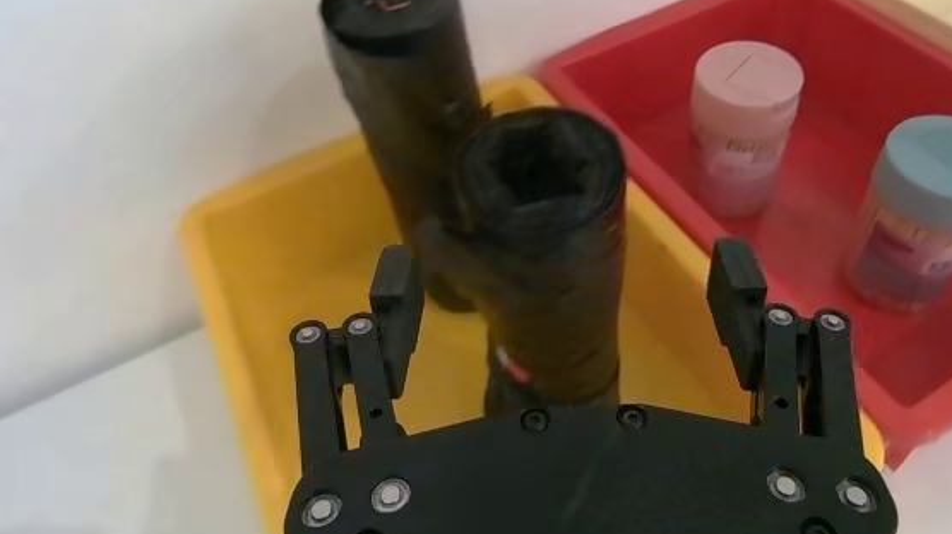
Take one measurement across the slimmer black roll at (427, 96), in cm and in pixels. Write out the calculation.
True size ~ 4.4 cm
Endpoints: (355, 113), (476, 86)
Size in pixels = sqrt((476 - 355)**2 + (113 - 86)**2) = 124 px
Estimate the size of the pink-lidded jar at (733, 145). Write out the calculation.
True size ~ 9.0 cm
Endpoints: (719, 214), (756, 43)
Size in pixels = sqrt((756 - 719)**2 + (214 - 43)**2) = 175 px
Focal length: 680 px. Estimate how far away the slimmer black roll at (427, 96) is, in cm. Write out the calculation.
Distance from the camera = focal length * true size / size in pixels = 680 * 4.4 / 124 = 24.1 cm
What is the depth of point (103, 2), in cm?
22.4
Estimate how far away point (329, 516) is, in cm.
11.4
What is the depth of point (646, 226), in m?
0.27
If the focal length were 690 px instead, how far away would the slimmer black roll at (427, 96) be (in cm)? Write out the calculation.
Distance from the camera = focal length * true size / size in pixels = 690 * 4.4 / 124 = 24.5 cm
